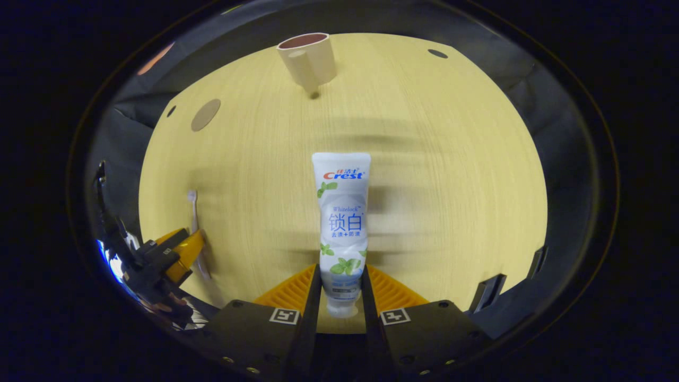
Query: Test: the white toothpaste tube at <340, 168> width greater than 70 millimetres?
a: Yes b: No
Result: b
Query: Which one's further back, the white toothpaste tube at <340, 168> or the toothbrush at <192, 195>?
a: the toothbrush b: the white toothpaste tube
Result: a
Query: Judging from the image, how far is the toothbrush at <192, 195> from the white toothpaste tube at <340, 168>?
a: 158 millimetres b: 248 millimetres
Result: b
